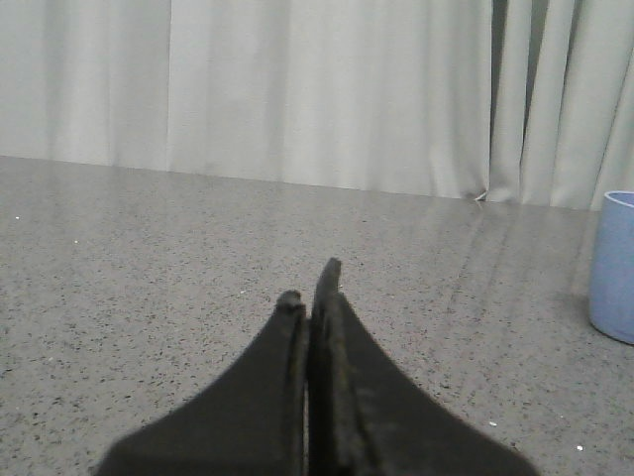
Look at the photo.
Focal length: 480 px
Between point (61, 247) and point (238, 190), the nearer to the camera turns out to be point (61, 247).
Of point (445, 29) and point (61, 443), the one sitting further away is point (445, 29).
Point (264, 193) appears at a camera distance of 71.4 cm.
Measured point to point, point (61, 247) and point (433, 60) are 56.5 cm apart.
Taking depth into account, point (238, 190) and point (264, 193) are 4.0 cm apart.
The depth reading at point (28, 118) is 76.4 cm.
